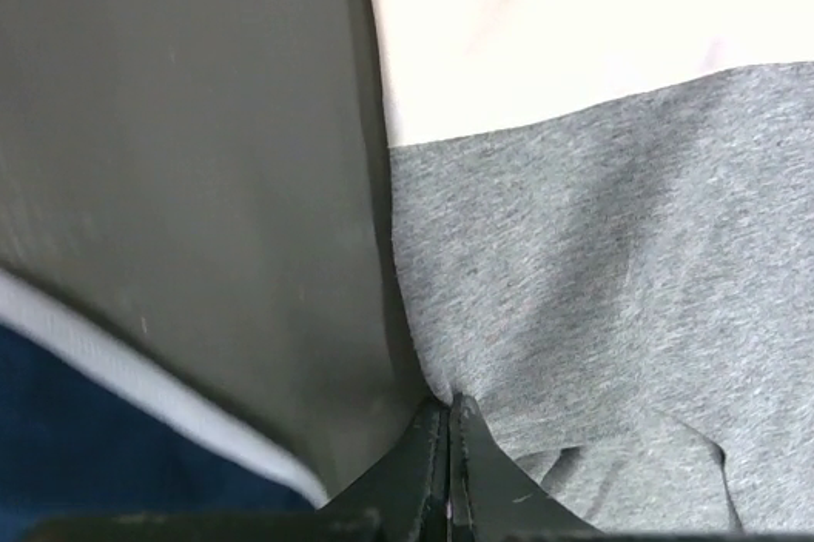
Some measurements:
**Which way, right or left, is the correct direction to pan the camera to centre the navy cloth seen at (42, 444)?**
left

**Panning which way, left or right, would carry the grey cloth seen at (672, 282) out of view before it ever reaches the centre?**
left

**Is the claim 'the navy cloth seen at (42, 444) is not on the left side of the photo' correct?**
no

